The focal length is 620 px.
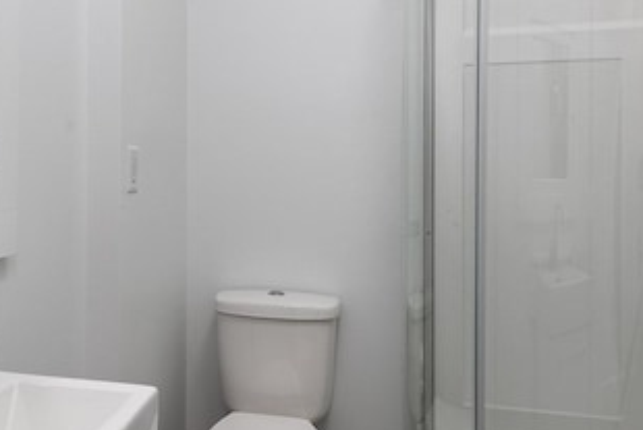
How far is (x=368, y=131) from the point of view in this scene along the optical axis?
2.05m

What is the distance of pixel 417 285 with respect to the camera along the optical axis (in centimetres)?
178

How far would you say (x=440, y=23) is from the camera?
1.60 metres

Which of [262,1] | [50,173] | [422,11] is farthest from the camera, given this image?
[262,1]

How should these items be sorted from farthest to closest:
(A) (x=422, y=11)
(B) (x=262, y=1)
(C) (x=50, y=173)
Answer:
1. (B) (x=262, y=1)
2. (A) (x=422, y=11)
3. (C) (x=50, y=173)

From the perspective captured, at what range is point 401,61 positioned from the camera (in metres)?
2.03

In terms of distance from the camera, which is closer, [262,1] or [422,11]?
[422,11]

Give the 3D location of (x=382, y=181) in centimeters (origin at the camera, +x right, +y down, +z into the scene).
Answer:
(18, -11, 206)

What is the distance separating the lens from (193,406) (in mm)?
2140

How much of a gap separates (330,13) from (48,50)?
1010 millimetres

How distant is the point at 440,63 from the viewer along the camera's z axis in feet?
5.26

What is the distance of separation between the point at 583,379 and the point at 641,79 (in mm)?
619

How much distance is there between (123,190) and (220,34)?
789 millimetres

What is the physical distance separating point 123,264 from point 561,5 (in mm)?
1134

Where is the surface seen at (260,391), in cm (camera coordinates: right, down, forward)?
(-19, 53, 192)

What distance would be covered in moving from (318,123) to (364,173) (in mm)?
215

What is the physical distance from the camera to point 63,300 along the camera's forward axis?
1416 mm

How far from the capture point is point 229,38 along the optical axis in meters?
2.06

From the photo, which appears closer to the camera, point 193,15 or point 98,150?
point 98,150

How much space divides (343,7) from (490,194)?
87 cm

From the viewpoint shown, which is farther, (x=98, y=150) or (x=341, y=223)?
(x=341, y=223)

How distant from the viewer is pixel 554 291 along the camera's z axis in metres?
1.47

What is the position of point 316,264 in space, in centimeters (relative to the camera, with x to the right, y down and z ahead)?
(-3, 16, 209)
